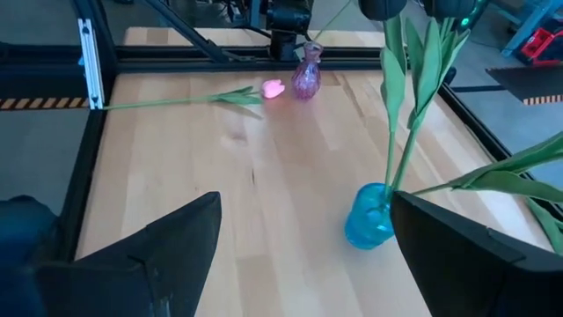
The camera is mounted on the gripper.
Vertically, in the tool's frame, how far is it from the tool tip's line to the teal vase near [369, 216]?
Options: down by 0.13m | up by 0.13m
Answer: down by 0.13m
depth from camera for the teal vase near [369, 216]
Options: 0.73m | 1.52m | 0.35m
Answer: 0.35m
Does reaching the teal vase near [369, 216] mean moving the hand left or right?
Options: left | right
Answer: right
